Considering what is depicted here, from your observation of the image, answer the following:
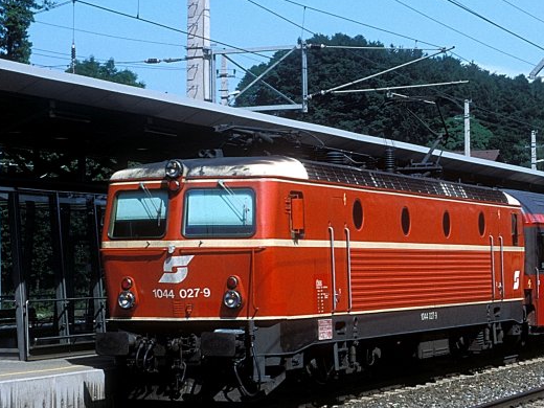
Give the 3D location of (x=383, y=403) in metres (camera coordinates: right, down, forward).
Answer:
(1.61, 2.89, 16.07)

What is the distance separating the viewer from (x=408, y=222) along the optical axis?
17.4 meters

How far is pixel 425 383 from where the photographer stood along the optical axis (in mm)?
18693

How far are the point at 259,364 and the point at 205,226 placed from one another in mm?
1941

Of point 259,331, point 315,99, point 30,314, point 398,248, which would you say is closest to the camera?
point 259,331

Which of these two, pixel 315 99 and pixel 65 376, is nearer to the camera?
pixel 65 376

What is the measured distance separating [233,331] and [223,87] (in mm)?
18335

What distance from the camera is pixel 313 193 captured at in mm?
15031

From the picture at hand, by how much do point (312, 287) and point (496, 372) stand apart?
6.62 meters

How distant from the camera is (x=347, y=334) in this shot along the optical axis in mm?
15755

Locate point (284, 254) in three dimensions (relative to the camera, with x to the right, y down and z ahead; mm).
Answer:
(157, 656, 14455)

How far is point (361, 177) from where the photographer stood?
53.5 ft

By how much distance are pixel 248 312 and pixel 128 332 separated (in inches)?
72.8

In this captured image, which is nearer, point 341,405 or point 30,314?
point 341,405

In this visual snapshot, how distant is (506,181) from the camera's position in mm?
28708

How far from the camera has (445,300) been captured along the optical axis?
60.8ft

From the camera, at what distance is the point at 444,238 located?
60.5 ft

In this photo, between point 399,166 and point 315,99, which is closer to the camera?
point 399,166

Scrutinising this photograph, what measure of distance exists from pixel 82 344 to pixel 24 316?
224cm

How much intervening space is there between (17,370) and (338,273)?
4654 mm

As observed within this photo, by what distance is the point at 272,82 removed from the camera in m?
66.4

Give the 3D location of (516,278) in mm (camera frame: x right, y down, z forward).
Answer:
(4759, 1463, 21456)

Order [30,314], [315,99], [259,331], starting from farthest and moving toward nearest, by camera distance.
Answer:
[315,99]
[30,314]
[259,331]
